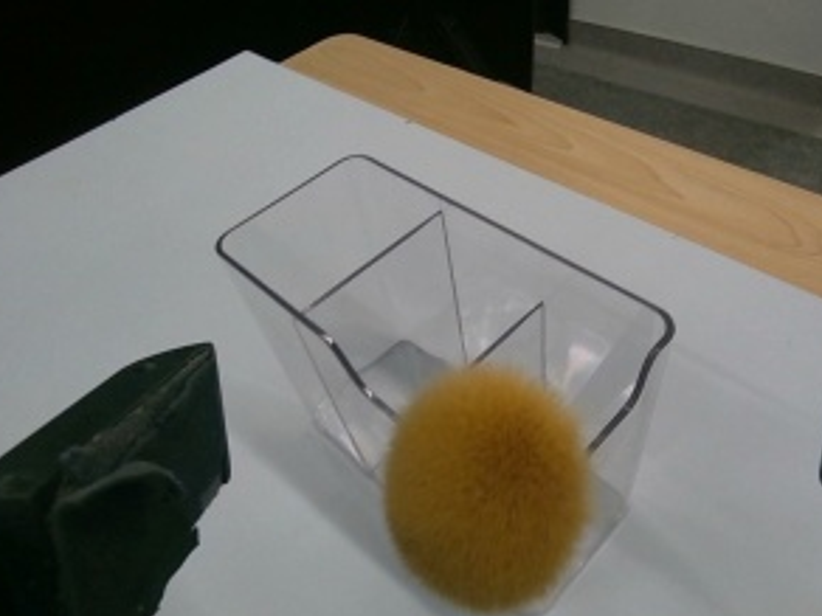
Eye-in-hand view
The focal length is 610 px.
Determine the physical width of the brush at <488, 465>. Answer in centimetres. 2.5 centimetres
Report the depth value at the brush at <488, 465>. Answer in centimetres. 7.3 centimetres
